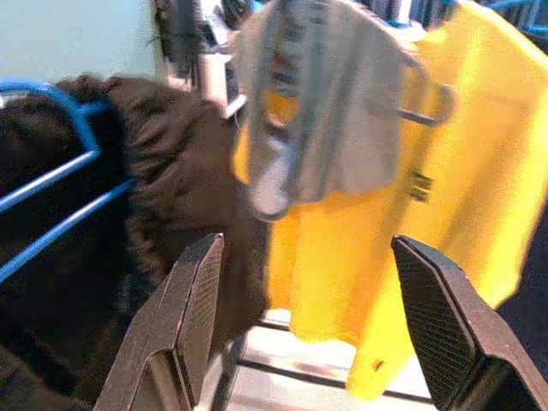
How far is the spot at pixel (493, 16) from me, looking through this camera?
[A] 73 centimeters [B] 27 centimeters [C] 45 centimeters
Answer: [B] 27 centimeters
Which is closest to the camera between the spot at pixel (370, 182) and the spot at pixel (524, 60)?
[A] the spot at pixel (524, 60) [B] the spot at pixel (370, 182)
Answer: [A] the spot at pixel (524, 60)
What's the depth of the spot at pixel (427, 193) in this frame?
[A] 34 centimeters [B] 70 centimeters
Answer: [A] 34 centimeters
